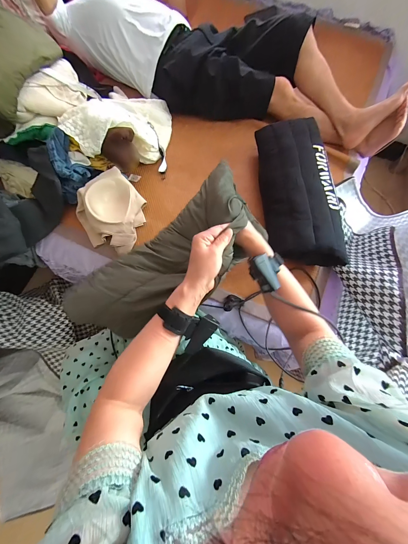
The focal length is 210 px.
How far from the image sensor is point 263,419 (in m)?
0.253

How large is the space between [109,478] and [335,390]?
10.07 inches

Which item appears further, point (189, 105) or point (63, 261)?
point (189, 105)

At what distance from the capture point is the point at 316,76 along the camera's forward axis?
72.0 centimetres

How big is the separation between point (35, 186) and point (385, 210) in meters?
1.700

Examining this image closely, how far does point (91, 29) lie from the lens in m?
0.807

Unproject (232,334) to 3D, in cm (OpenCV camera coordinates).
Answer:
(8.5, 18.6, 64.1)

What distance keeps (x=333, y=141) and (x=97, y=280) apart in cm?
93.2

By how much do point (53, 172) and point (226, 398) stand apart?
76.3 cm

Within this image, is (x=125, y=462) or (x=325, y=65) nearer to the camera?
(x=125, y=462)

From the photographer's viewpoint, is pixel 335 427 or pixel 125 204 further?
pixel 125 204

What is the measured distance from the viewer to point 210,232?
0.370 metres

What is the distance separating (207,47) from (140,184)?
51.2 centimetres

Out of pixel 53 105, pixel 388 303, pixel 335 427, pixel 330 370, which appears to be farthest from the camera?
pixel 53 105

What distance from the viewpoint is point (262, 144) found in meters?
0.697

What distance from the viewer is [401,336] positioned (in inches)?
20.32

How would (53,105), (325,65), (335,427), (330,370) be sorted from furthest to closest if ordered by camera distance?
(325,65), (53,105), (330,370), (335,427)

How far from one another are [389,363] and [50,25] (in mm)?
1607

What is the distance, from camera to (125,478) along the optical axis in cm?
21.1

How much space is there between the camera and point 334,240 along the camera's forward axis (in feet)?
1.892

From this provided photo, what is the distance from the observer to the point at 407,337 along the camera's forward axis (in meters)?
0.516

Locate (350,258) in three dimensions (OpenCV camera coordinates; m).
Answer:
(0.457, -0.041, 0.671)

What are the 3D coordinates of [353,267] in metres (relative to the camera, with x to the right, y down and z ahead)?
(0.434, -0.012, 0.622)
